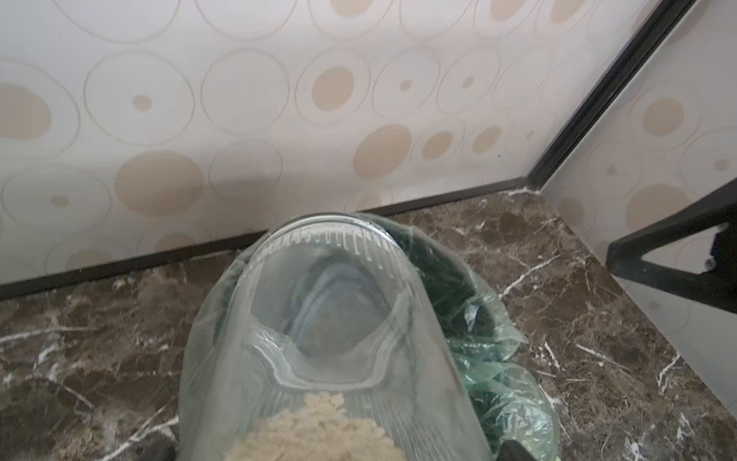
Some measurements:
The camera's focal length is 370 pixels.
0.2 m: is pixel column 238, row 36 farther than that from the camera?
yes
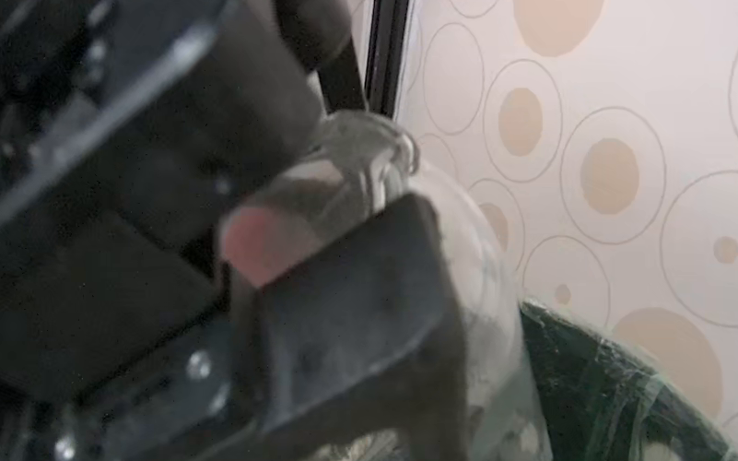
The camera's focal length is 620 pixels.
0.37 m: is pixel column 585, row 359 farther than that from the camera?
no
